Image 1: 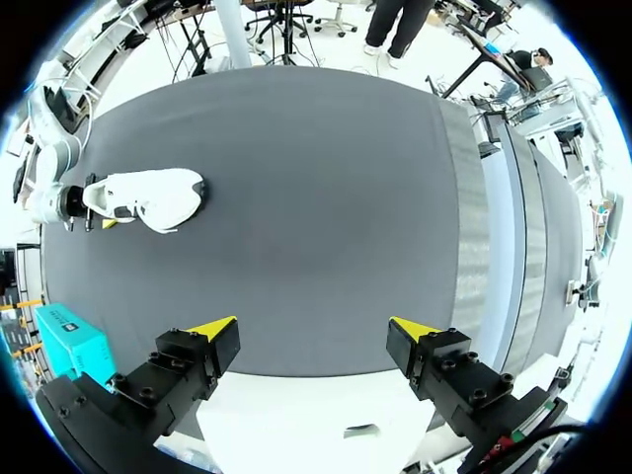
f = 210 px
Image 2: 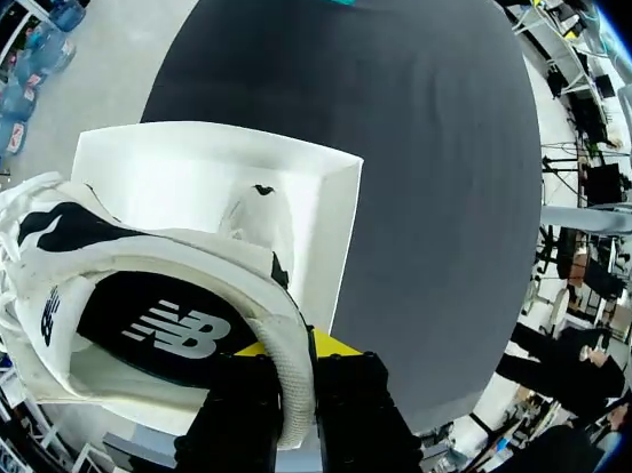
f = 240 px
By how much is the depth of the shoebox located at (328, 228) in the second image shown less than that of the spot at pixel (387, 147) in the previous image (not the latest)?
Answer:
9.0 cm
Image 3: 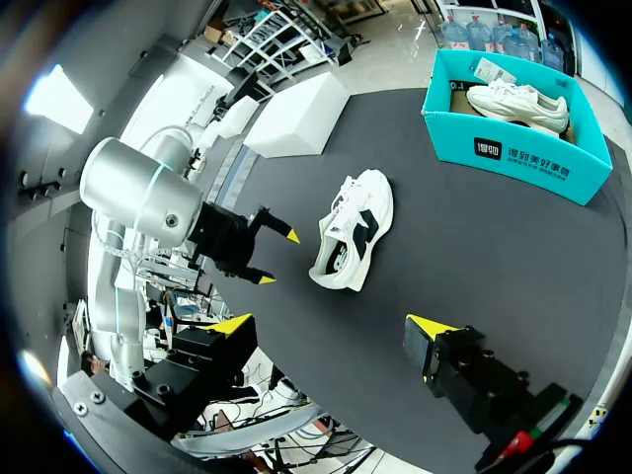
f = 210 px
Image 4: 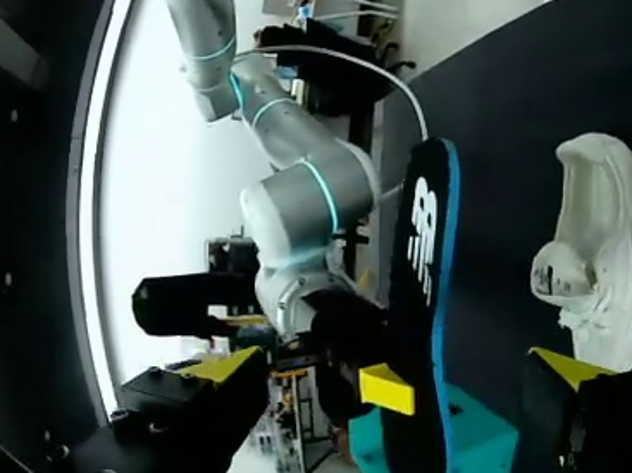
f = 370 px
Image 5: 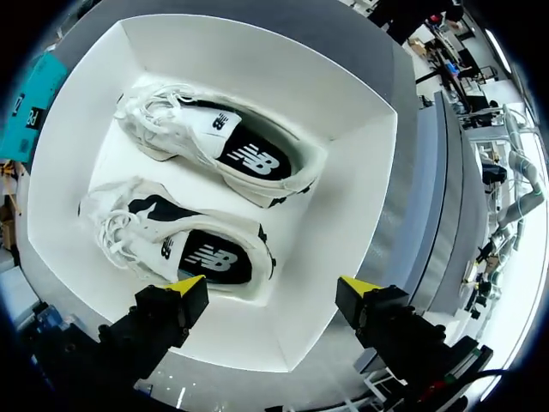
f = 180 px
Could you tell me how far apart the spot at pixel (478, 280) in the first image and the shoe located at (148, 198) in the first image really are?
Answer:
69.6 cm
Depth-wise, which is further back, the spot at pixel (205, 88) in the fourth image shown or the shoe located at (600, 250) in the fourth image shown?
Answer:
The spot at pixel (205, 88) in the fourth image shown
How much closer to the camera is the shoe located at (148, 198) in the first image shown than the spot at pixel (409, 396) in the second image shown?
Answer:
18.8 cm
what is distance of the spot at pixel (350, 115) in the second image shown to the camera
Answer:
34.6 cm
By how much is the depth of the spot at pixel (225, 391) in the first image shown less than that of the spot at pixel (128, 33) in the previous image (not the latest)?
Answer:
251.0 cm
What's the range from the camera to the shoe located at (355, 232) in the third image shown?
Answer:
40.2 cm
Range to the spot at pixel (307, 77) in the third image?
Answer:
278.9 cm
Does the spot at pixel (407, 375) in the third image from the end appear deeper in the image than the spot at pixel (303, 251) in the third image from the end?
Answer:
Nope
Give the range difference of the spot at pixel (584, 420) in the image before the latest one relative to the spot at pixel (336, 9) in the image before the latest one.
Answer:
-287.3 cm
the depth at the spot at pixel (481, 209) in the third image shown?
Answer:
33.6 cm
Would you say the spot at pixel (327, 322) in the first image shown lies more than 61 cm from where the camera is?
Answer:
Nope
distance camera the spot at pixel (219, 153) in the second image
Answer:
28.1 cm
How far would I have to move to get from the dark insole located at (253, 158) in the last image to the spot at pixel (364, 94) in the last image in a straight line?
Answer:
14.7 cm
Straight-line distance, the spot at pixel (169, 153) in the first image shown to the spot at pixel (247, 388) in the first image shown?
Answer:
48.4 cm
